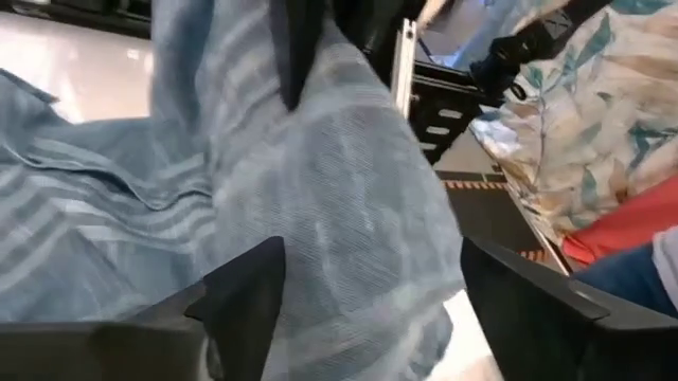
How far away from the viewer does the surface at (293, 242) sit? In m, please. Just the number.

0.127

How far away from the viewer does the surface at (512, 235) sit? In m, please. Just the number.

1.967

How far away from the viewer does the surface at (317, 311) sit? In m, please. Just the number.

0.121

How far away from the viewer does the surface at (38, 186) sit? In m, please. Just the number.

0.237

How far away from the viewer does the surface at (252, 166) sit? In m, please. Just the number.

0.152

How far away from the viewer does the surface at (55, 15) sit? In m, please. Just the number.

0.358

